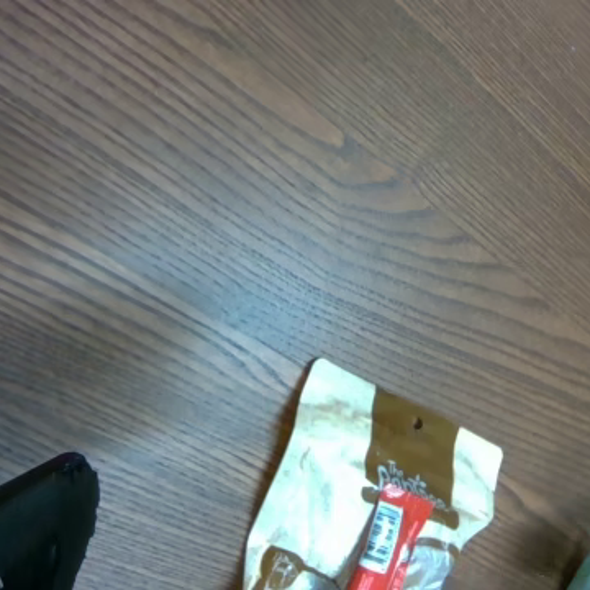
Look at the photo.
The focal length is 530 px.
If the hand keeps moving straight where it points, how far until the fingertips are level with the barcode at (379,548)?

The barcode at (379,548): 11.5 centimeters.

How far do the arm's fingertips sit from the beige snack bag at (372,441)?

The fingertips are 19.8 centimeters from the beige snack bag at (372,441).

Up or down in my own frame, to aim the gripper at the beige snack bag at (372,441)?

To aim directly at the beige snack bag at (372,441), the end effector must shift, in its own frame, down.

